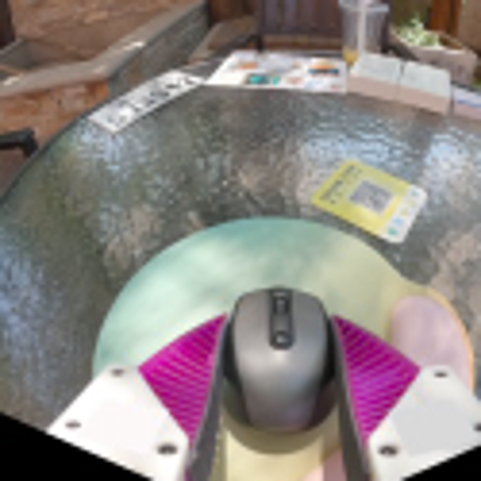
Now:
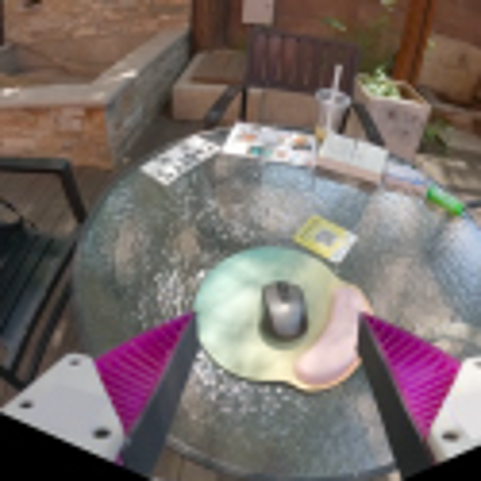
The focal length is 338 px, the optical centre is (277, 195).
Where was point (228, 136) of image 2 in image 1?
[219, 67]
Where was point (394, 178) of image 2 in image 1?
[466, 106]
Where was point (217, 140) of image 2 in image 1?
[201, 73]
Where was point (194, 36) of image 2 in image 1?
[211, 6]
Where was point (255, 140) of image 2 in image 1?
[257, 68]
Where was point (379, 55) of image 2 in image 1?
[412, 8]
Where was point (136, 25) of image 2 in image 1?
[149, 2]
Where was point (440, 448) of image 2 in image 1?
on the gripper
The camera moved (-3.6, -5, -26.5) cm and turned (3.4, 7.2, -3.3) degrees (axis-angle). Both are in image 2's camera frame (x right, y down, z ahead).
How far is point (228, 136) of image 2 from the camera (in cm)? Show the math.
In image 1: (219, 67)
Lens distortion: too large to triangulate
Depth ~ 80.4 cm
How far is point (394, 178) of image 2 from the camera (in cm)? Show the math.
In image 1: (466, 106)
Lens distortion: too large to triangulate
Depth ~ 72.7 cm
